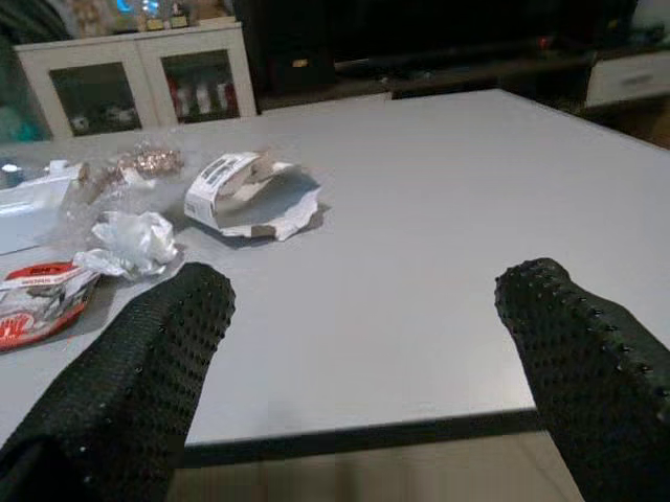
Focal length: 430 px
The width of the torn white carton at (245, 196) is 6.2 cm.
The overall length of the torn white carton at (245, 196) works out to 9.6 cm.
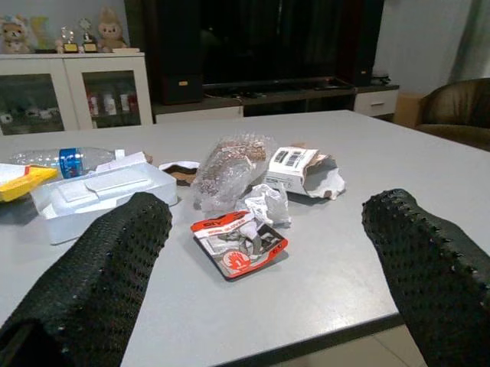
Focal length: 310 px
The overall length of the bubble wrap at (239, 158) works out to 12.0 cm.
